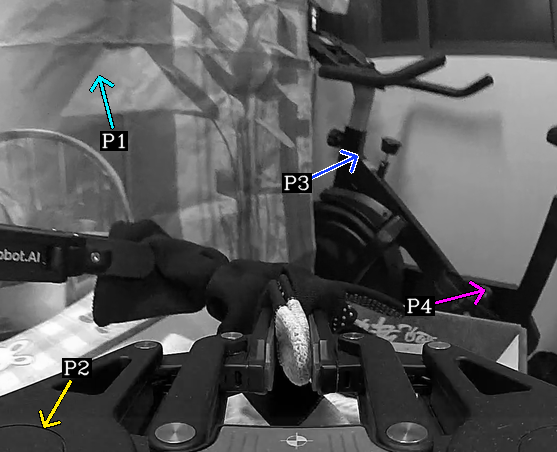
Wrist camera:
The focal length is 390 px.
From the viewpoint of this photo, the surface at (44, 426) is 5.2 centimeters away.
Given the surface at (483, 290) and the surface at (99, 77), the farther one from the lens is the surface at (483, 290).
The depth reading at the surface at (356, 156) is 106.5 centimeters.
